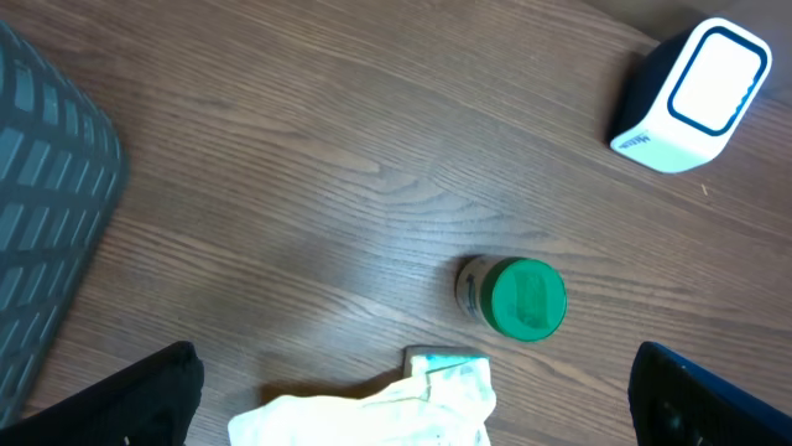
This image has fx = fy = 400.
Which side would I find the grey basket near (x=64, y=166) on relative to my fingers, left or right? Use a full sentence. Relative to the end effector, the grey basket near (x=64, y=166) falls on the left.
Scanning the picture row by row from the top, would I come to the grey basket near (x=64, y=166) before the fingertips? Yes.
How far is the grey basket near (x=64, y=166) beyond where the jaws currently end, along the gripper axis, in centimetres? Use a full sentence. To be level with the grey basket near (x=64, y=166), the gripper must still advance 14.9 centimetres.
